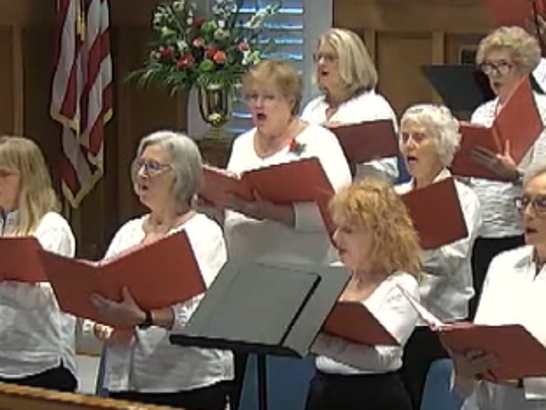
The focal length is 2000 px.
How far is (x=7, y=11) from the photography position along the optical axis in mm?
10057

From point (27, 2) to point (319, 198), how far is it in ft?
16.3

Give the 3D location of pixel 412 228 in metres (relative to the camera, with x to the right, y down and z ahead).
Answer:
(0.33, 0.06, 4.79)

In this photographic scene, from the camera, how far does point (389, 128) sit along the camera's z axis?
19.7ft

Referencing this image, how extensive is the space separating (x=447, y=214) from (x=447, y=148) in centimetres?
41

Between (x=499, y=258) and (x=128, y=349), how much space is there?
3.73ft

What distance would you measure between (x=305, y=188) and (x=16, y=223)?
0.82m

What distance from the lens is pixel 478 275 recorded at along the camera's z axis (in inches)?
242

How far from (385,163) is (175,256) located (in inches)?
65.0

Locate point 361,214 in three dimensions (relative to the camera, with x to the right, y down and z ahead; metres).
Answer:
(0.21, 0.02, 4.71)

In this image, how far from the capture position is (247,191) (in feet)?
18.3

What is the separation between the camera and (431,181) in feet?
18.1

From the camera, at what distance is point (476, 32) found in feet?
29.1

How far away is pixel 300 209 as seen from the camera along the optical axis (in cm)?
561

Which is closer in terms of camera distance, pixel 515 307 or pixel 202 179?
pixel 515 307

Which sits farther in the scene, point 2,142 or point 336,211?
point 2,142

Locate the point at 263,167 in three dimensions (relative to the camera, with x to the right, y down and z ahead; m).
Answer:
(-0.03, -0.11, 5.59)

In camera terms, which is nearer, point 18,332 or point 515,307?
point 515,307

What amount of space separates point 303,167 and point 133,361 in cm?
70

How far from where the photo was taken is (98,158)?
10159 mm

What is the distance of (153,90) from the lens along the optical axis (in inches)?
411
